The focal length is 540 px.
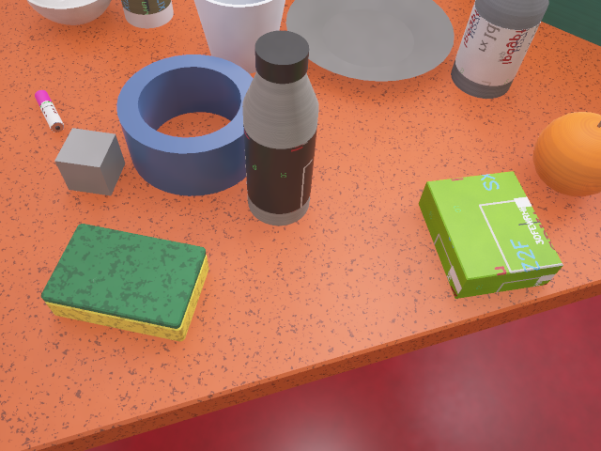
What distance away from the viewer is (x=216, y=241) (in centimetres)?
38.9

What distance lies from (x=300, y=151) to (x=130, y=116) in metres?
0.136

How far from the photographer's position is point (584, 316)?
4.572 ft

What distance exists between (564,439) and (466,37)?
1087mm

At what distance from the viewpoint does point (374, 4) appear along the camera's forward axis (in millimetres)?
553

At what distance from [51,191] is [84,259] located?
9.4 centimetres

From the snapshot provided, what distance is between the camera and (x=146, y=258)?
1.139 ft

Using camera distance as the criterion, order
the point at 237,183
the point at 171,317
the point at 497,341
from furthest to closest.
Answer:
1. the point at 497,341
2. the point at 237,183
3. the point at 171,317

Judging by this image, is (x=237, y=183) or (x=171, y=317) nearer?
(x=171, y=317)

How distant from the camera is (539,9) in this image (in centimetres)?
42.2

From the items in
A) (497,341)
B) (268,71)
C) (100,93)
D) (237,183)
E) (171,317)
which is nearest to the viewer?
(268,71)

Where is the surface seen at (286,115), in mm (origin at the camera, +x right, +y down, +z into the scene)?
(-8, -64, 313)

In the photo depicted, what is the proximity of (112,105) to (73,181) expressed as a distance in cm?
9.4

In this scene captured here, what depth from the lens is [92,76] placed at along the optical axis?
0.482m

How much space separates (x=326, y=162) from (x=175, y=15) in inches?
9.36

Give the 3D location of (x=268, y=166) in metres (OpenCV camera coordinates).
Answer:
(-0.021, -0.038, 0.346)

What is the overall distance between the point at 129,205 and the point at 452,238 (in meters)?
0.236

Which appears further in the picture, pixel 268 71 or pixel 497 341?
pixel 497 341

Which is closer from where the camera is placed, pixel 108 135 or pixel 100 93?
pixel 108 135

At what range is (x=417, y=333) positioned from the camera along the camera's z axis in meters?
0.356

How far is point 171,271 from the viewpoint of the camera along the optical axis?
34.3cm

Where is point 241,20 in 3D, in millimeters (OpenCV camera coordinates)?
(-47, -166, 435)

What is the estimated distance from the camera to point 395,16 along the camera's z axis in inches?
21.52
